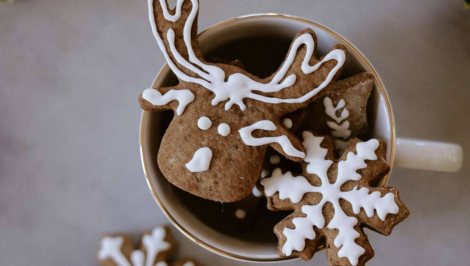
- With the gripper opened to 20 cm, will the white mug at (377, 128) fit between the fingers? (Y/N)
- Y
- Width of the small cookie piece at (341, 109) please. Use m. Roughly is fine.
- 0.03 m
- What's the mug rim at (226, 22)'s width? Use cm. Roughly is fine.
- 10 cm
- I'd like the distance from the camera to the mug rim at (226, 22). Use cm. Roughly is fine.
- 19 cm
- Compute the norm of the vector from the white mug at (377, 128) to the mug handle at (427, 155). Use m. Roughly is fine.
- 0.02 m
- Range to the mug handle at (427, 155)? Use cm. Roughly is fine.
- 19 cm
